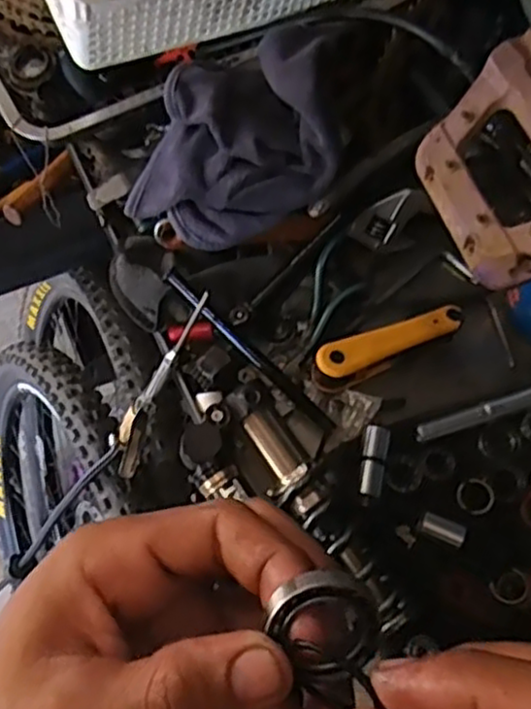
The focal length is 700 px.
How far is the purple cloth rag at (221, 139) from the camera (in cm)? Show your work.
Opposite edges: (265, 35), (265, 232)
True size ≈ 15.8 cm
Apparent size = 232 - 35 = 197 px
Depth = focal length × true size / apparent size = 700 × 15.8 / 197 = 56.1 cm
